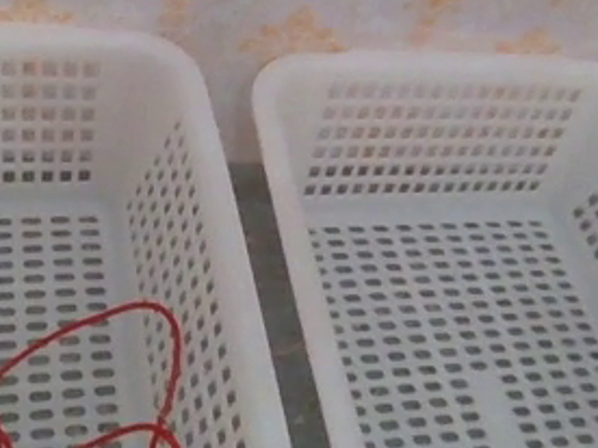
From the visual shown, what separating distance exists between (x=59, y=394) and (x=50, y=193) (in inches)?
4.68

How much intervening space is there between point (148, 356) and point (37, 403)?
2.25 inches

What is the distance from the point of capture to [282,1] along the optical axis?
44.3cm

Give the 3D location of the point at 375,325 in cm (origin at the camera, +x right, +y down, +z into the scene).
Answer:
(4.2, 5.6, 48.8)

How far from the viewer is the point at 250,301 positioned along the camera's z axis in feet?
1.180

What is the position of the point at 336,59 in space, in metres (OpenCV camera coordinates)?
(0.020, -0.090, 0.462)

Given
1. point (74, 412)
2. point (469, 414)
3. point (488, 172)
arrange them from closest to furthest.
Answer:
point (74, 412), point (469, 414), point (488, 172)

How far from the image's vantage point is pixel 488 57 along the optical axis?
1.627 ft

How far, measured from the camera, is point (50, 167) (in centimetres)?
46.8

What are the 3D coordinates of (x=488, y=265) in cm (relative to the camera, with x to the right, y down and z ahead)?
(11.6, 2.4, 53.9)

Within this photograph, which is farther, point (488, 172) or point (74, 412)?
point (488, 172)

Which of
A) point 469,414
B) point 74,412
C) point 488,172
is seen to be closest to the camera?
point 74,412

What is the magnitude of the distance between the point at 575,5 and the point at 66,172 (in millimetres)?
304

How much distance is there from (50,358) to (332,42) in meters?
0.227

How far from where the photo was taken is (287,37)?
18.26 inches

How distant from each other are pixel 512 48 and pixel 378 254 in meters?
0.145

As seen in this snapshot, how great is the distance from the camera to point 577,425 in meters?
0.488

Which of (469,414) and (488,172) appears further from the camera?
(488,172)

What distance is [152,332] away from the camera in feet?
1.391

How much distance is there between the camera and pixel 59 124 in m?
0.450

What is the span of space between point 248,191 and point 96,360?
150mm

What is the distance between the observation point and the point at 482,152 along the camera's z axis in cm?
53.5

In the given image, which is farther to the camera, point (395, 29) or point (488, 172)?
point (488, 172)
